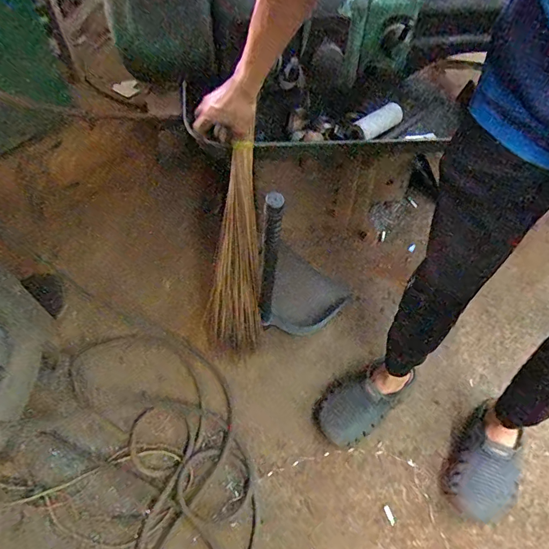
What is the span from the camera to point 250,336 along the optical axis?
1060mm

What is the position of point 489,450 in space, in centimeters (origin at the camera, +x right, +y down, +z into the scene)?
(45.5, 37.3, 89.4)

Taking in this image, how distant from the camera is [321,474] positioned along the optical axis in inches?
35.96

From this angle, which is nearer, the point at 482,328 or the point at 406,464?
the point at 406,464

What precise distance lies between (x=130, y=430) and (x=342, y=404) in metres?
0.493

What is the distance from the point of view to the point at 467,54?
81.8cm

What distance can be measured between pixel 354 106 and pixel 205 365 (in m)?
0.683

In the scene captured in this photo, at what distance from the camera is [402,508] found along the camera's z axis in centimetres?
91.2

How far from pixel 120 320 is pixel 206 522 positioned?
1.715ft

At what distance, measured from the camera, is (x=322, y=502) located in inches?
34.80

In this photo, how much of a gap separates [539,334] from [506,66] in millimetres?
897

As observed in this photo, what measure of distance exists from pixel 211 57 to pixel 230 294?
1.660ft

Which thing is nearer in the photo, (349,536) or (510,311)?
(349,536)

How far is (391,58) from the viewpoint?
81.4 centimetres

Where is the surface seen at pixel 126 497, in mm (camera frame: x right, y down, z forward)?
(-321, 485, 918)

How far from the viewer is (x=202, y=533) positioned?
2.838ft

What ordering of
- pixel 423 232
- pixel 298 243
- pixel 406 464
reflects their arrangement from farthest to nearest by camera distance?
pixel 423 232
pixel 298 243
pixel 406 464

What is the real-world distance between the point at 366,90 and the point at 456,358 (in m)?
0.697

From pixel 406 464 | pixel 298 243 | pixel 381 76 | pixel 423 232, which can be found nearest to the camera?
pixel 381 76

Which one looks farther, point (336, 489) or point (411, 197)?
point (411, 197)

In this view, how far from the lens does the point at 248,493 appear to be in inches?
35.69

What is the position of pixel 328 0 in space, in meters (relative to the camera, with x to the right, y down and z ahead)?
(0.090, -0.459, 0.707)

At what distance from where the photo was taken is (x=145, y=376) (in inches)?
40.82
